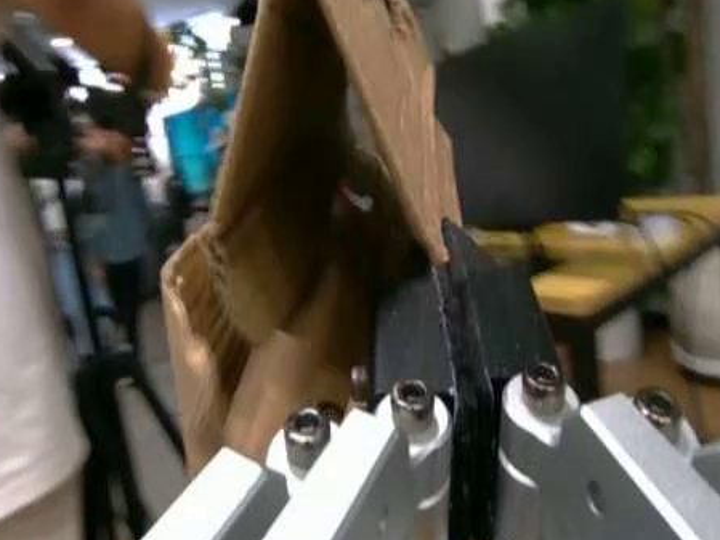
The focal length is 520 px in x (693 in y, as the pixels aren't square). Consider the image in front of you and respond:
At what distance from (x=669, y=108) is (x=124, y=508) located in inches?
96.99

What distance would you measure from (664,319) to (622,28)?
217.0 cm

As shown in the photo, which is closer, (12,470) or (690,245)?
(12,470)

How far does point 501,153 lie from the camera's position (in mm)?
1318

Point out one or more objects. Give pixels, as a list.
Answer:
- cardboard [326, 138]

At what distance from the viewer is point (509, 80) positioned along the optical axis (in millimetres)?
1280

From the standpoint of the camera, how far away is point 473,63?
4.512 feet

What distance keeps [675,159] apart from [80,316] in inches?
99.11

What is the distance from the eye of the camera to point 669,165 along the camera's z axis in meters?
2.38

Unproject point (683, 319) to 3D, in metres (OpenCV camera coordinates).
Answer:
(1.429, 0.164, 2.210)

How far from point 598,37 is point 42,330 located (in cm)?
107.2

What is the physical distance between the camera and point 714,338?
210.2cm

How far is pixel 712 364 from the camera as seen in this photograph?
6.962ft

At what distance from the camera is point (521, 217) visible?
126.0cm

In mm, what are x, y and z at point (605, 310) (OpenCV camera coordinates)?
(522, 64, 1076)

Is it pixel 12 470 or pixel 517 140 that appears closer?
pixel 12 470

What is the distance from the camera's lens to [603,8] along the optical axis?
1.04 meters

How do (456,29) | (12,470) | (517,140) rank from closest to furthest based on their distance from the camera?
(12,470)
(517,140)
(456,29)
